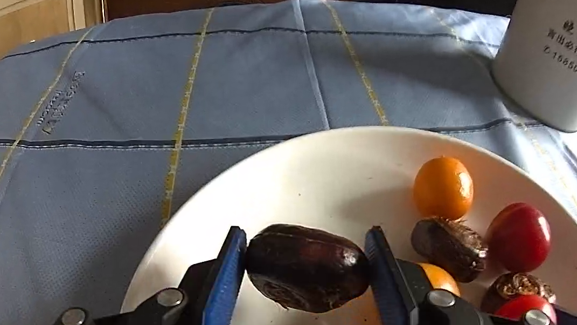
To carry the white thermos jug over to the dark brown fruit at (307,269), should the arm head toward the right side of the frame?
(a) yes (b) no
b
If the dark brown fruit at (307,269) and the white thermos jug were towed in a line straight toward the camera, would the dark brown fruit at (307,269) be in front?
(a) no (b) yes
b
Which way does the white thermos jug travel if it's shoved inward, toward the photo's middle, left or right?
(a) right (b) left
b
